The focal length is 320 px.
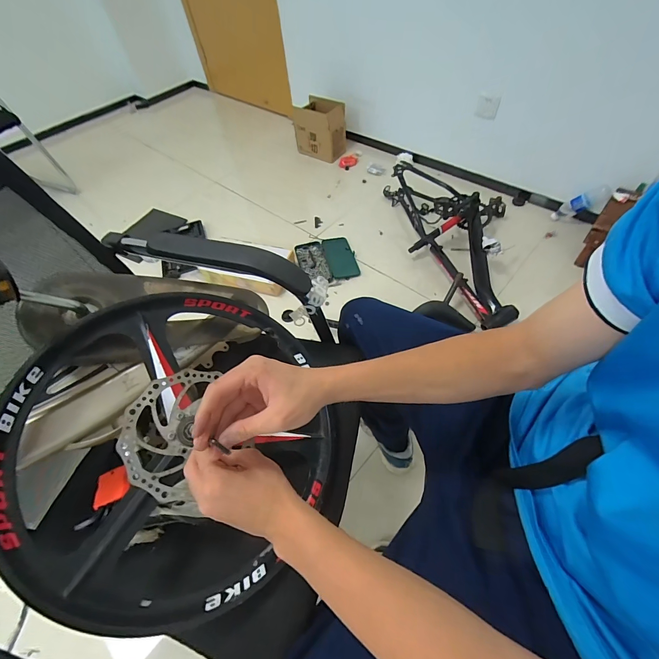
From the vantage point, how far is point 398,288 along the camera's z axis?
4.305 feet

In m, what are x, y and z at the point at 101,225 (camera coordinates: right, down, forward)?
(-1.159, -0.529, 1.651)

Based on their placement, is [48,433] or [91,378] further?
[91,378]

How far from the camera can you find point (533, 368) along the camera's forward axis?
34.5 centimetres

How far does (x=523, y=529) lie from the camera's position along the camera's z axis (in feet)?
1.278

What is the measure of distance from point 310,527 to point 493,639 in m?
0.159

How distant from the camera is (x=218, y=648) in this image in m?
0.407

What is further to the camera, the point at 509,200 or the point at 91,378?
the point at 509,200

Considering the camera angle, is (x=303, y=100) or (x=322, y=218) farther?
(x=303, y=100)

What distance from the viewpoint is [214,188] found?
1818mm

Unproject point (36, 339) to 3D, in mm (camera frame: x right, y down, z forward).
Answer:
(-386, 13, 428)

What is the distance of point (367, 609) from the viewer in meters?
0.259

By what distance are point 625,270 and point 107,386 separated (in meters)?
0.594

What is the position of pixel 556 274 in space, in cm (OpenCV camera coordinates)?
(99.2, -23.8, 141.8)

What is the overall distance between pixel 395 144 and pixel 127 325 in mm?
1761

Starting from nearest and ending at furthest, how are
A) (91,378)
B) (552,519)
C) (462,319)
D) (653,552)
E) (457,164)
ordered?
1. (653,552)
2. (552,519)
3. (91,378)
4. (462,319)
5. (457,164)

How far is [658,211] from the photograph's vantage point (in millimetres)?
232

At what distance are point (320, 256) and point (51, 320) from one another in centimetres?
107.1

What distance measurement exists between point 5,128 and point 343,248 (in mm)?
1650

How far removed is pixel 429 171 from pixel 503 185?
0.424 metres

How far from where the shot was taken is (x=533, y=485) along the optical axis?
1.240ft

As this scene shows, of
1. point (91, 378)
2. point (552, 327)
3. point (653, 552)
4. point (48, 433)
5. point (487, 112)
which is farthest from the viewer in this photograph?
point (487, 112)

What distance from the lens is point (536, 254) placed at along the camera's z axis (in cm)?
142.7
